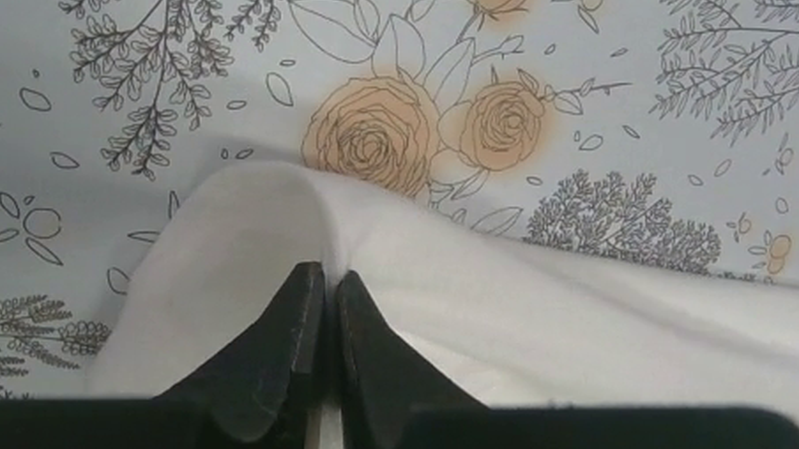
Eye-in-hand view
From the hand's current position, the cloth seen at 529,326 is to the right.
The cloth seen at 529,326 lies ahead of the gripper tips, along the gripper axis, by 1in.
